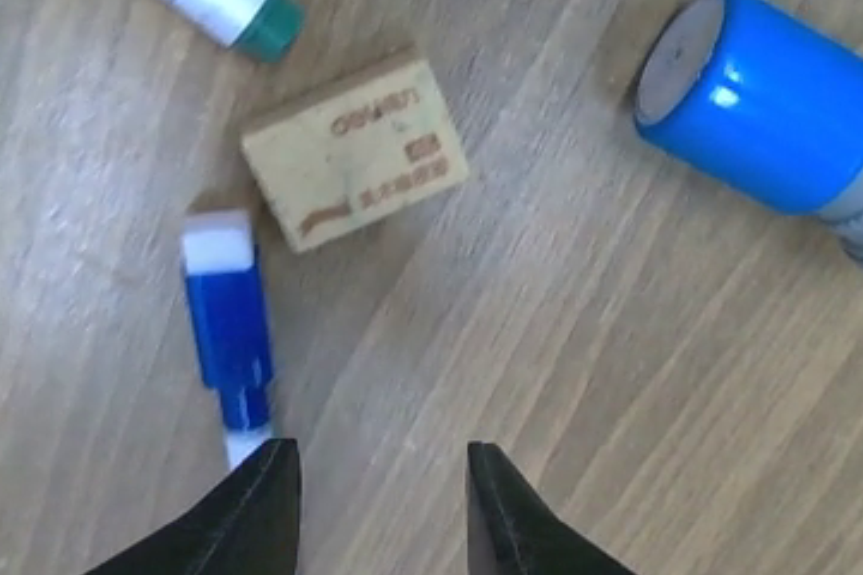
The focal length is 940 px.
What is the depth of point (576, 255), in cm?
17.9
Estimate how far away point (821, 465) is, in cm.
21.0
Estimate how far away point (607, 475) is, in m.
0.204
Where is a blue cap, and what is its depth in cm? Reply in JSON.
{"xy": [746, 97], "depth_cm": 14.0}
